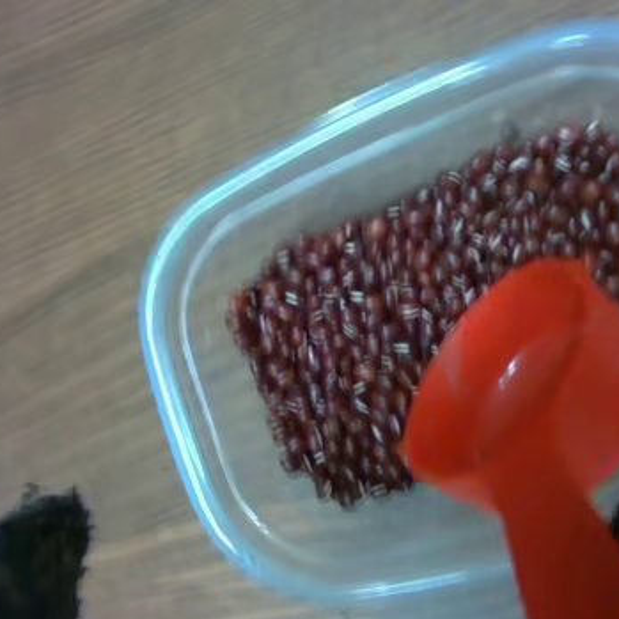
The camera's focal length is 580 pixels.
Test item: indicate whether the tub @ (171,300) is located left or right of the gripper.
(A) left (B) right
(A)
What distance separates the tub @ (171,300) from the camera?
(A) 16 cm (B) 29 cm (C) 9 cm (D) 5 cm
(A)
